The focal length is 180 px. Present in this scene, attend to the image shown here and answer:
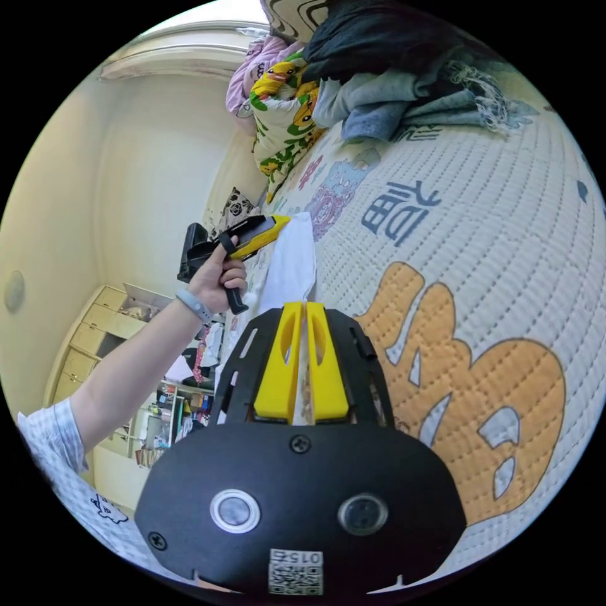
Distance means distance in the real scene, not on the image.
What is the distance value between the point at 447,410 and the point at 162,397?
323.4 centimetres

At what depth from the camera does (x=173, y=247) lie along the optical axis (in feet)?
6.630

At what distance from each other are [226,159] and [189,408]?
3.368m

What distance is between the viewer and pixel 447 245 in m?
0.105

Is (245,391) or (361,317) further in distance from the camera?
(361,317)

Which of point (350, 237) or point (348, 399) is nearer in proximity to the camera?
point (348, 399)

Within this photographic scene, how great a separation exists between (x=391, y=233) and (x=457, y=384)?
0.482 feet

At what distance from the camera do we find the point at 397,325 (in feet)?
0.432

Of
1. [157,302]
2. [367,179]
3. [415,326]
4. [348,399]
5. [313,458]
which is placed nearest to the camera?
[313,458]

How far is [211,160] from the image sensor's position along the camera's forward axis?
1370 mm

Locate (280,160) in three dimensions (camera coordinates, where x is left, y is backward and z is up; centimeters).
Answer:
(13.3, -76.3, 79.8)

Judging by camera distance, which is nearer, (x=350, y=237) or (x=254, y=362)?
(x=254, y=362)

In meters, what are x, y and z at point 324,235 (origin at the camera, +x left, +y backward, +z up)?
(-0.031, -0.282, 0.122)

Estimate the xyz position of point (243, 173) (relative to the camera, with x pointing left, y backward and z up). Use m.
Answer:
(0.654, -1.505, 1.414)

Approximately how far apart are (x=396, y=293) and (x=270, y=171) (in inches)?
45.20

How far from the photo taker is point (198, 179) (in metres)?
1.498

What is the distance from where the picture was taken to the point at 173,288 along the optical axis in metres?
2.455

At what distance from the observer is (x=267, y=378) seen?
7.1 centimetres

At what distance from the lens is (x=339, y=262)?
0.225 metres

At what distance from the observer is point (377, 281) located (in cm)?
16.2

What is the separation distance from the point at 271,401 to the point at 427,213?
0.181 m

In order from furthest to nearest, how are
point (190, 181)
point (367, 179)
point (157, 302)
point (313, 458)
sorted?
point (157, 302) → point (190, 181) → point (367, 179) → point (313, 458)

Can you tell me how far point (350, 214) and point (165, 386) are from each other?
120.41 inches
